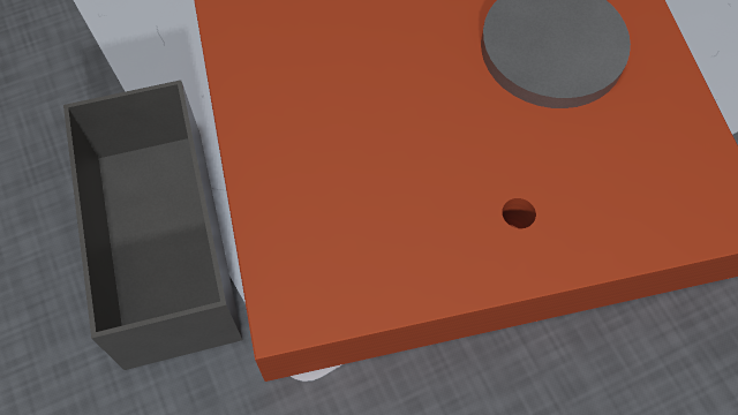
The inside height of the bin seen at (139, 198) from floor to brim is 3.6 centimeters.
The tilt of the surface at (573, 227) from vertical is 90°.
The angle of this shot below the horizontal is 64°.
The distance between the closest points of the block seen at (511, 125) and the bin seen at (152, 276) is 0.5 centimeters.
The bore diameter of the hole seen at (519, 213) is 1.2 centimeters.
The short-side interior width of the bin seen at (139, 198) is 3.8 centimeters.
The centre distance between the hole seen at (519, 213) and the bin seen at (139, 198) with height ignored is 12.7 centimeters.
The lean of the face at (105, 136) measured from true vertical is 0°.
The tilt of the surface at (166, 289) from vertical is 90°.
